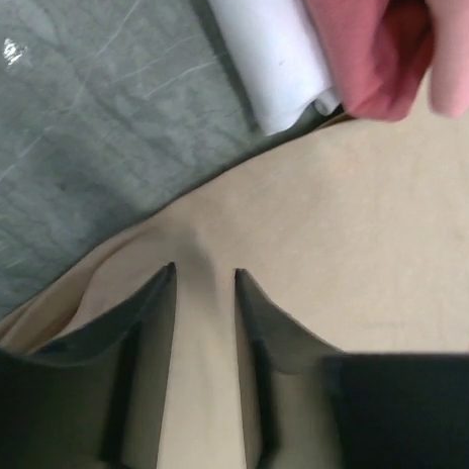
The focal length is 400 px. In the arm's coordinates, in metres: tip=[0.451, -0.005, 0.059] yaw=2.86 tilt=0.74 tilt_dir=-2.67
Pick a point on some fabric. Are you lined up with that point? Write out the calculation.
Fabric: at (264, 21)
Going straight down, the gripper lands at: (156, 236)
Offset right in the image ≈ 0.036 m
Offset up in the image ≈ 0.089 m
Image right, in the arm's axes = (cos(yaw), sin(yaw)) = (cos(2.86), sin(2.86)) = (-0.961, 0.278)
Image up, in the arm's axes = (-sin(yaw), cos(yaw)) = (-0.278, -0.961)
Move = offset right × image right + offset up × image up = 0.036 × (-0.961, 0.278) + 0.089 × (-0.278, -0.961) = (-0.059, -0.076) m
Goal = tip + move = (0.451, -0.005) + (-0.059, -0.076) = (0.392, -0.081) m
Distance to move = √((-0.059)² + (-0.076)²) = 0.096 m
Lined up (within 0.02 m)? 0.096 ≥ 0.02, so no
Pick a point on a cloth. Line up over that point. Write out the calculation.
Cloth: at (356, 221)
Going straight down, the gripper lands at: (156, 236)
Offset right in the image ≈ 0.140 m
Offset up in the image ≈ -0.021 m (measured parallel to the ground, though from here the point appears above the landing spot)
Image right, in the arm's axes = (cos(yaw), sin(yaw)) = (cos(2.86), sin(2.86)) = (-0.961, 0.278)
Image up, in the arm's axes = (-sin(yaw), cos(yaw)) = (-0.278, -0.961)
Move = offset right × image right + offset up × image up = 0.140 × (-0.961, 0.278) + (-0.021) × (-0.278, -0.961) = (-0.129, 0.059) m
Goal = tip + move = (0.451, -0.005) + (-0.129, 0.059) = (0.322, 0.054) m
Distance to move = √((-0.129)² + 0.059²) = 0.142 m
Lined up to begin with (within 0.02 m)? 0.142 ≥ 0.02, so no
